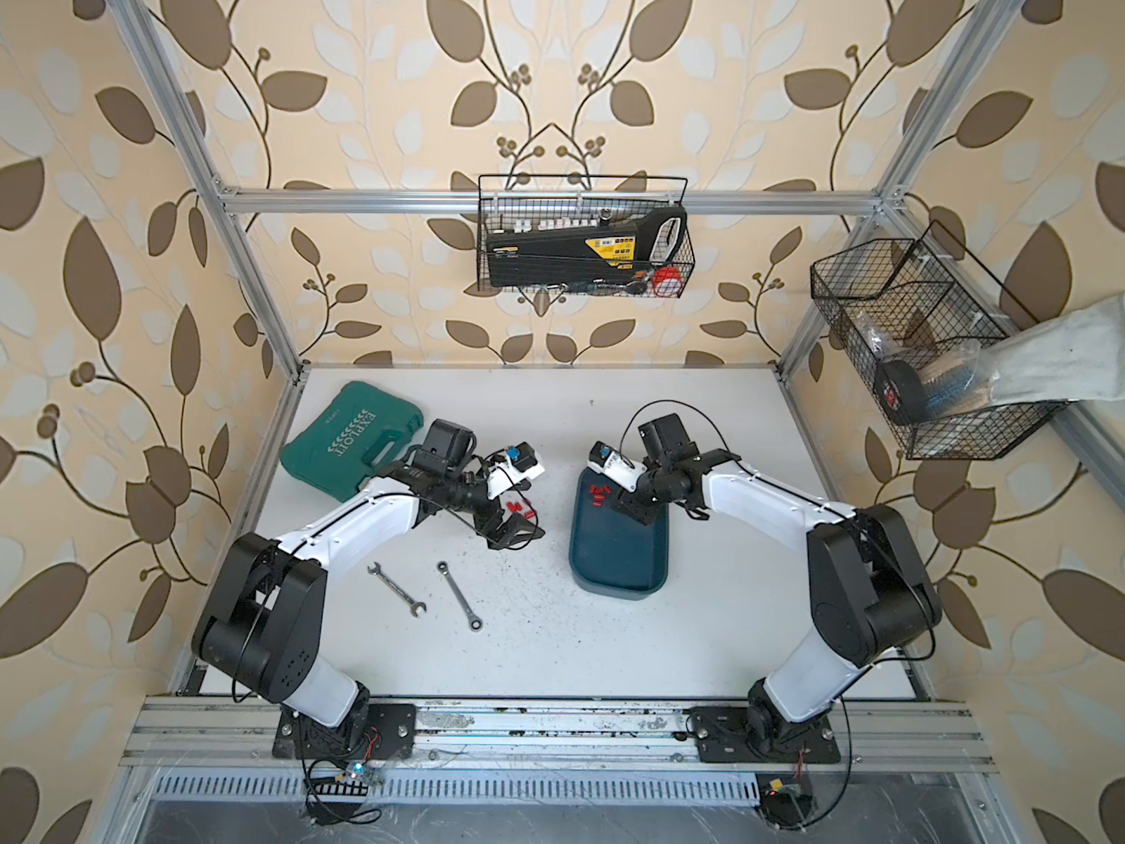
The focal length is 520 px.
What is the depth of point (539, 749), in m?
0.74
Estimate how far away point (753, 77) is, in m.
0.80
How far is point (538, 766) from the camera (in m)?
0.73
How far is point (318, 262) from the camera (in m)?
1.05
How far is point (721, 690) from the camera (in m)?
0.80
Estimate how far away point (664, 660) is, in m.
0.84
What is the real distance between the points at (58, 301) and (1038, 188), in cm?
126.1
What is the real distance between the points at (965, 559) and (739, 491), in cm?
48.2
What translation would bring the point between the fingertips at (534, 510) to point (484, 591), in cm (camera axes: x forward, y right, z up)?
6.3, -8.3, -14.9
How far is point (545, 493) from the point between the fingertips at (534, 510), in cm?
19.4
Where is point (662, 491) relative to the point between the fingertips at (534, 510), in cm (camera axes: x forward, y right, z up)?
-4.9, 19.1, 3.8
